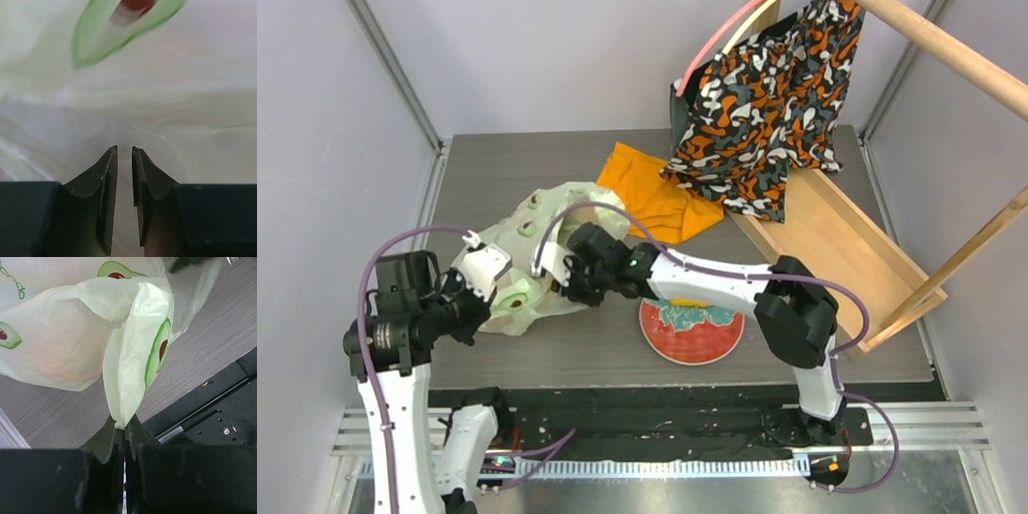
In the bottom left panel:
- Tell me the distance from the camera to the spot at column 199, row 381. In centimeters, please. Return JSON.
- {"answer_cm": 35.0}
- Tell me the distance from the camera to the spot at column 66, row 491. In centimeters, please. Return JSON.
- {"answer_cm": 3.0}
- Tell me the distance from the camera to the spot at column 163, row 371. In centimeters, please. Return JSON.
- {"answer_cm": 35.5}
- Tell me the distance from the camera to the spot at column 74, row 417. In centimeters, please. Return JSON.
- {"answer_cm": 38.7}
- Tell me the distance from the camera to the spot at column 66, row 396. In centimeters, please. Return JSON.
- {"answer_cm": 38.3}
- Tell me the distance from the camera to the spot at column 213, row 379. In centimeters, please. Return JSON.
- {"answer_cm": 36.2}
- So how far is the spot at column 66, row 491 from the spot at column 199, row 381, in centimeters? Return JSON.
- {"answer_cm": 34.5}
- Depth estimate for the spot at column 110, row 498, please. In centimeters, please. Return JSON.
- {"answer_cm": 6.5}
